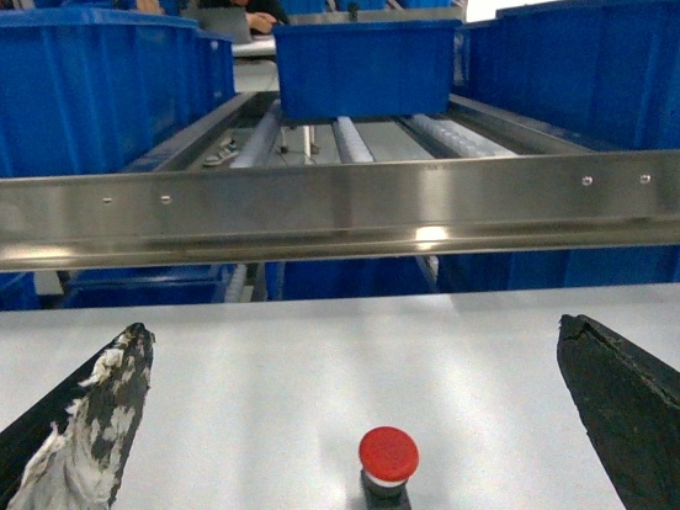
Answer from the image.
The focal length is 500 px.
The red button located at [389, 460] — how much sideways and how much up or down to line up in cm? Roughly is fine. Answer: 4 to the right and 22 down
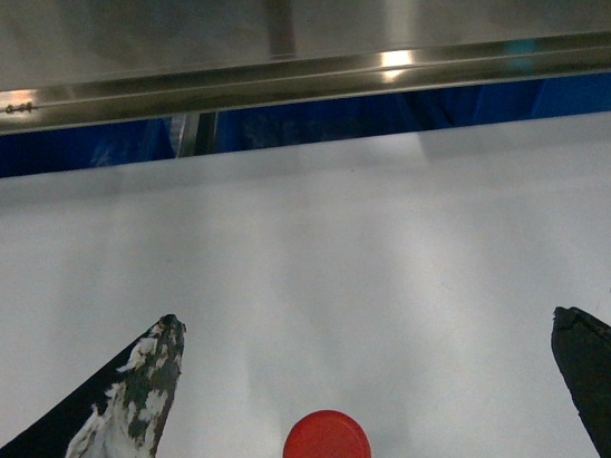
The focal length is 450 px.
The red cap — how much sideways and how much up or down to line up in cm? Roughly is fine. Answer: 1 to the left and 11 down
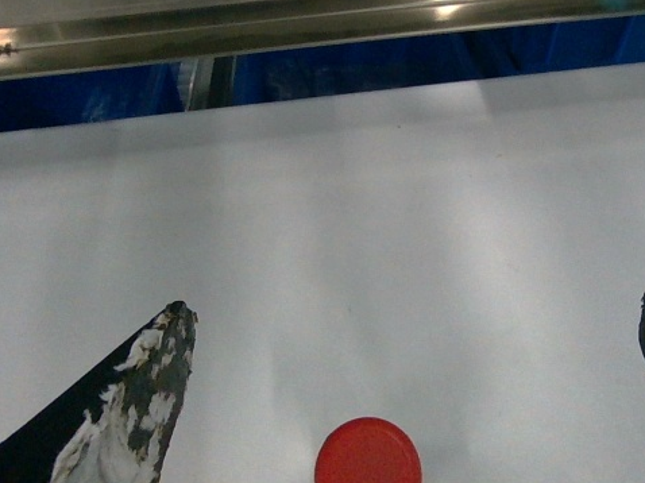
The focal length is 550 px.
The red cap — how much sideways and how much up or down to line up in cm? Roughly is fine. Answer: 1 to the left and 11 down
